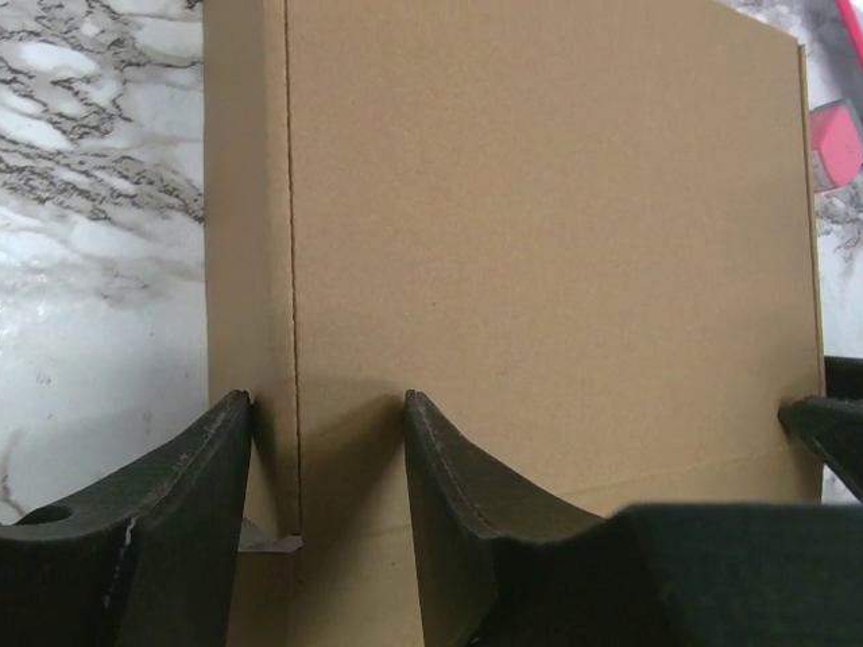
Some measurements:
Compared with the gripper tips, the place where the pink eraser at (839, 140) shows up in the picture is higher.
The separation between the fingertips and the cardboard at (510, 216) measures 79 millimetres.
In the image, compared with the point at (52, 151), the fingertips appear lower.
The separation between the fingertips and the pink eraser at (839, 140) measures 408 millimetres.
